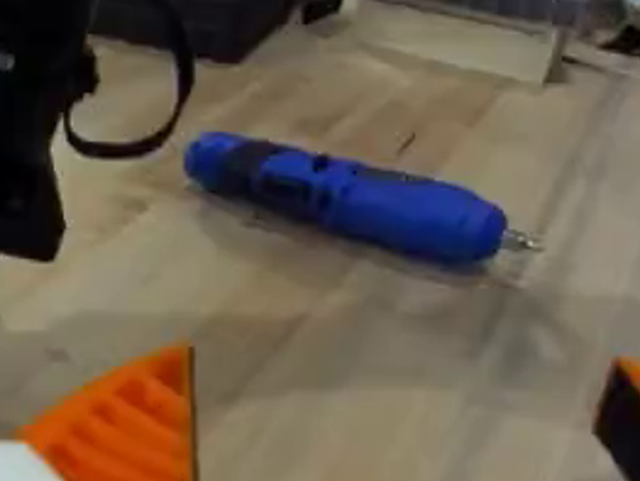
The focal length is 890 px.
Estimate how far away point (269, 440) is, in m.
0.41
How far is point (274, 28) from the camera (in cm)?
86.0
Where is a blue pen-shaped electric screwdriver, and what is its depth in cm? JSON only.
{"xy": [409, 213], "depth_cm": 52.6}
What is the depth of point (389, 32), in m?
0.84
